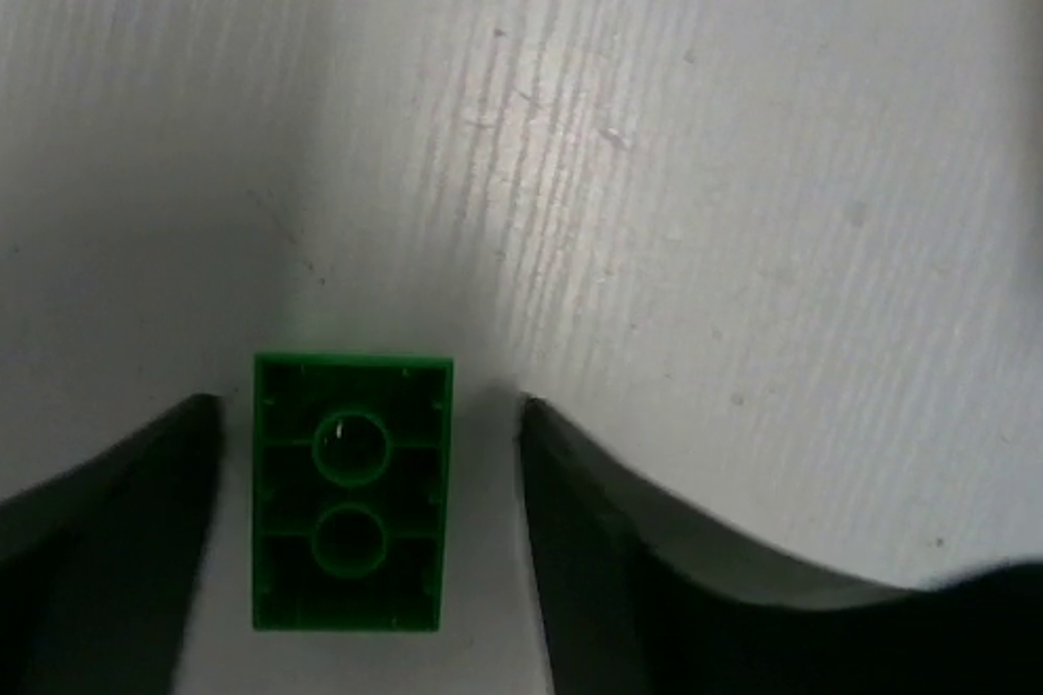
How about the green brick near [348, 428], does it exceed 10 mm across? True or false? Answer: true
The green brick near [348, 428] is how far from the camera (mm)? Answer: 135 mm
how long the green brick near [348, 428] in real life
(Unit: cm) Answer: 4.6 cm
